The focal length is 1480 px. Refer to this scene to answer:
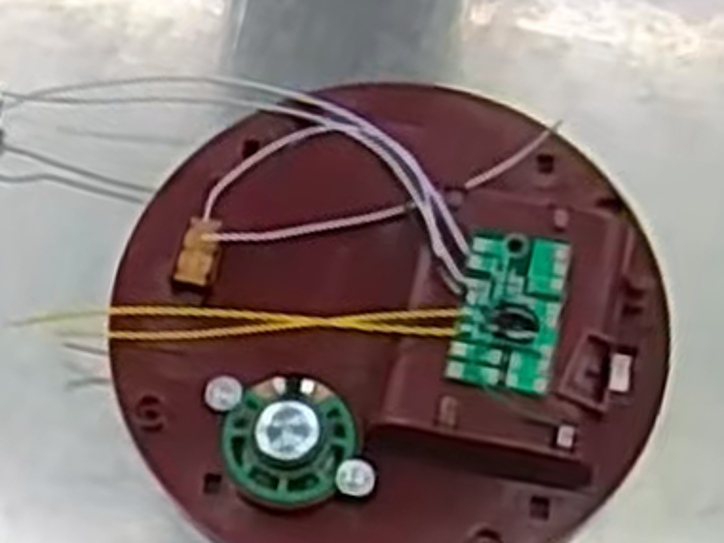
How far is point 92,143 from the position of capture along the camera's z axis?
37.0 centimetres

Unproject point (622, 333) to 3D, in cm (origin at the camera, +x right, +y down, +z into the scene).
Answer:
(5.7, 1.4, 32.8)

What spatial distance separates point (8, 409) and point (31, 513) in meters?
0.03

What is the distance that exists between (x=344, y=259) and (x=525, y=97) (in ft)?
0.21

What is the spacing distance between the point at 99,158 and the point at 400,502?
0.12 m

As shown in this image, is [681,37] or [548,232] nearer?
[548,232]

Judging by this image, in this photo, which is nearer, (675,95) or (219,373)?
(219,373)

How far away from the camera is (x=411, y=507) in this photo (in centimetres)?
31.2

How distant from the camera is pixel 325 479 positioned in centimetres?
31.0

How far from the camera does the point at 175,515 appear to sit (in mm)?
315

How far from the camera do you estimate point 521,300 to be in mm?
315

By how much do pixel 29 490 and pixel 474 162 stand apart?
12.4 cm

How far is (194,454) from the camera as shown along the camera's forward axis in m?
0.32

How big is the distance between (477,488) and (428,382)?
25mm

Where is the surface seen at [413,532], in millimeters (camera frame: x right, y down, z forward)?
(11, 55, 311)

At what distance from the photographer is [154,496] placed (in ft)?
1.04

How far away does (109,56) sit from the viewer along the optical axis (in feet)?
1.22

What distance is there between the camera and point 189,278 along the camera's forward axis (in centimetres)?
32.7

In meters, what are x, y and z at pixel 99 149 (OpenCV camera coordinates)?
(-0.066, -0.031, 0.370)

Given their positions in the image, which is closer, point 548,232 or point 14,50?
point 548,232

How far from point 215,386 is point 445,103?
0.09 meters
